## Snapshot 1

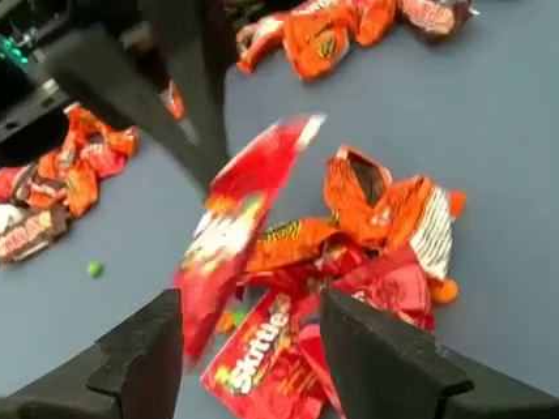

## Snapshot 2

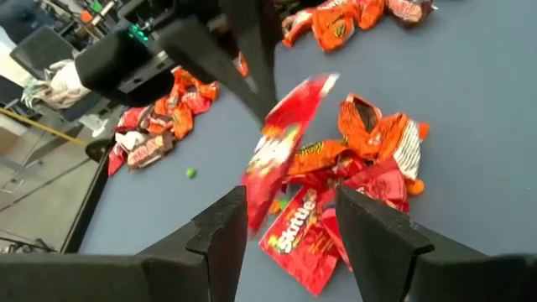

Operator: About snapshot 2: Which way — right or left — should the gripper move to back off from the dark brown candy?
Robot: left
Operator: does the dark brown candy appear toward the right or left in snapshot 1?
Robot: right
